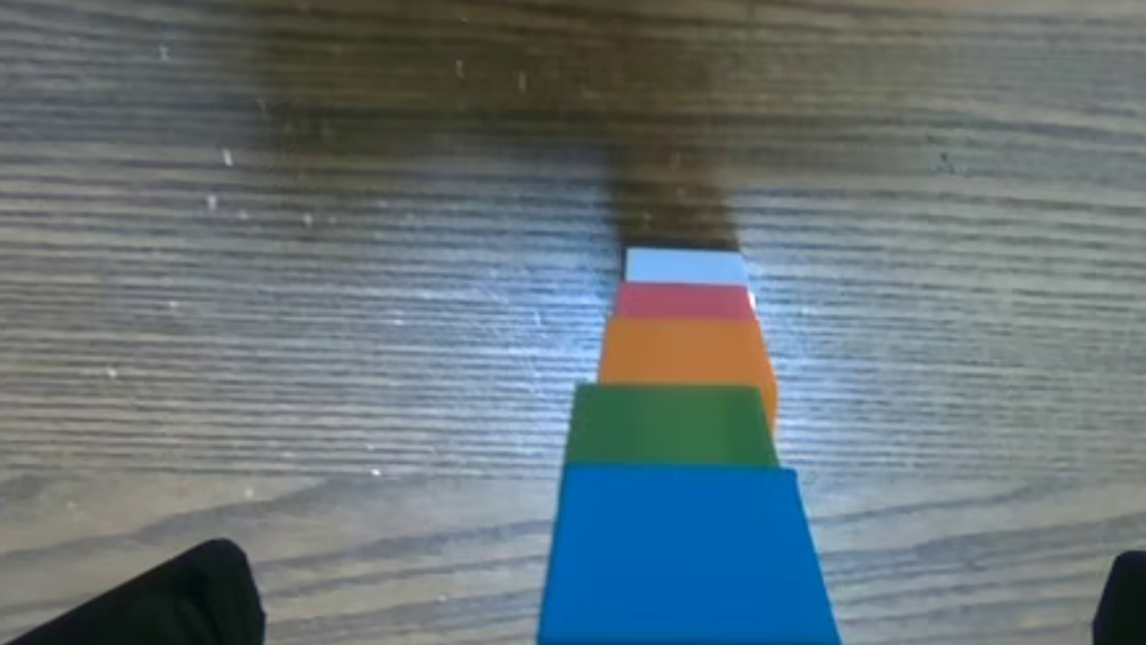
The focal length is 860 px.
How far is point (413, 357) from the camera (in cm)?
20.1
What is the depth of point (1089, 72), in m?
0.18
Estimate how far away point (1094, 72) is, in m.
0.18
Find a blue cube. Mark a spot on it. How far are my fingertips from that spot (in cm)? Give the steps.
Where the fingertips would meet: pixel (675, 595), depth ≈ 9.9 cm
Blue cube: pixel (685, 635), depth ≈ 8.0 cm
Forward = object depth − fingertip depth = 8.0 − 9.9 = -1.9 cm
Right of the fingertips ≈ 0.1 cm
Down from the fingertips ≈ -0.2 cm
Total distance = √(forward² + right² + down²) = √((-1.9)² + 0.1² + (-0.2)²) = 1.9 cm
